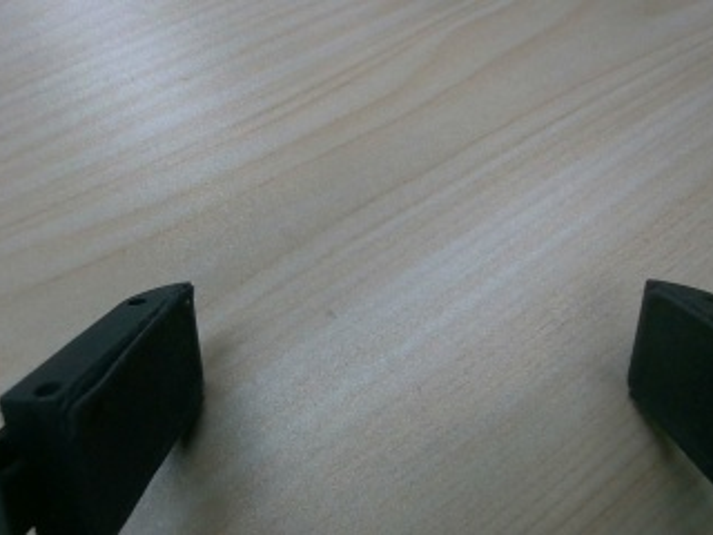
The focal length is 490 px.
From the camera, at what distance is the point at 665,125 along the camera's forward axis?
13.2 cm

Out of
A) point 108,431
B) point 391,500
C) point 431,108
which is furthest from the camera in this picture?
point 431,108

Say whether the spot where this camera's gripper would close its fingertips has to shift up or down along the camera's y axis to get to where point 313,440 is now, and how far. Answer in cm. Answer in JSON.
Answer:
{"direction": "down", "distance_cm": 2.7}

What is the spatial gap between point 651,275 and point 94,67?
166 millimetres

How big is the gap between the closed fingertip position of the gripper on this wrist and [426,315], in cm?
0.6

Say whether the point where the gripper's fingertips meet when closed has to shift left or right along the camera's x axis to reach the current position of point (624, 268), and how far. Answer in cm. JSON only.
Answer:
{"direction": "right", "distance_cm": 4.9}

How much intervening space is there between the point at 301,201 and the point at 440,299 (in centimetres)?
4.3

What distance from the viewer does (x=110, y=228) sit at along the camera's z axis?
12.2 cm

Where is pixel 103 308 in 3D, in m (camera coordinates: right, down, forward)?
(-0.057, 0.009, 0.111)

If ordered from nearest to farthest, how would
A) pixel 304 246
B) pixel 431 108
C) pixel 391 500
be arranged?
1. pixel 391 500
2. pixel 304 246
3. pixel 431 108

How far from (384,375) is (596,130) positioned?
92 mm

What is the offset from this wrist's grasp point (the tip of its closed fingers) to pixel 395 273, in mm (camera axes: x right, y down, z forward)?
(-5, -6, 0)

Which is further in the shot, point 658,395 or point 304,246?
point 304,246

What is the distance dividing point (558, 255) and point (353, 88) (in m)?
0.076

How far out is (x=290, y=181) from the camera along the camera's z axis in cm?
12.7

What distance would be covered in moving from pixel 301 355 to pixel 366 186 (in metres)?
0.047

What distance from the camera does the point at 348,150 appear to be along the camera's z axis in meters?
0.131

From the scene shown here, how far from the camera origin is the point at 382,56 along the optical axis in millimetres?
148

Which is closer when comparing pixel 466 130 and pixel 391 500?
pixel 391 500

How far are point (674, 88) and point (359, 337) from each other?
121mm

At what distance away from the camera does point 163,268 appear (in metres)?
0.116

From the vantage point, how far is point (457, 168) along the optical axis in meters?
0.127

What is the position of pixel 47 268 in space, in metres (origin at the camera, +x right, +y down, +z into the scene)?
(-0.073, 0.000, 0.117)

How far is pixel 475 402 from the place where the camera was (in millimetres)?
99

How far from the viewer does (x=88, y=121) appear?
0.139m

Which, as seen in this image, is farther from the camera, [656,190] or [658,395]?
[656,190]

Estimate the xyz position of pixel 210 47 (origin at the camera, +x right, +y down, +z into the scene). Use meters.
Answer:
(-0.045, -0.068, 0.152)
